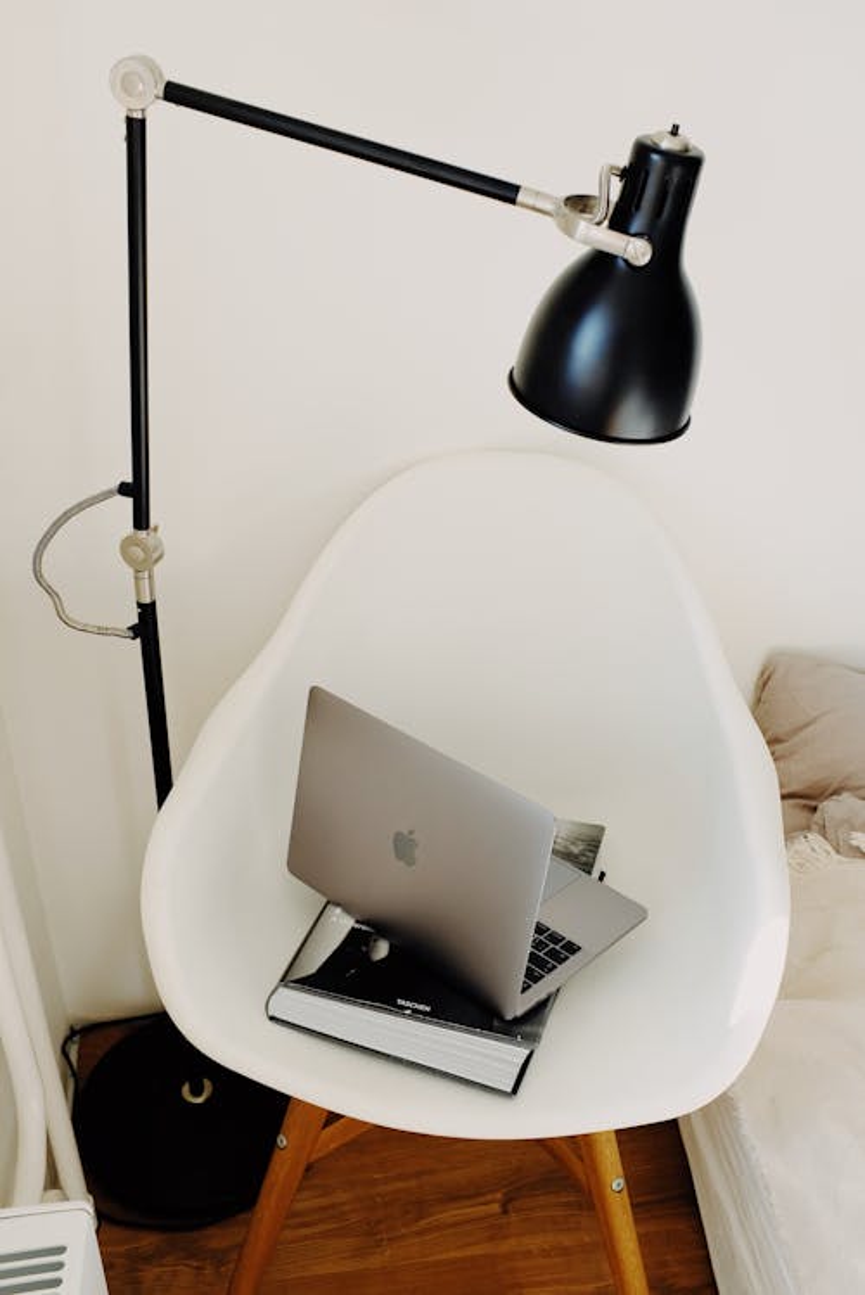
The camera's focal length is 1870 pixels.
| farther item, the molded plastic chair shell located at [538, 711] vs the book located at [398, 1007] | The molded plastic chair shell. |
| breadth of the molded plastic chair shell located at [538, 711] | 0.61 m. |
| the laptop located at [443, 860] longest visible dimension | 0.32 m. |
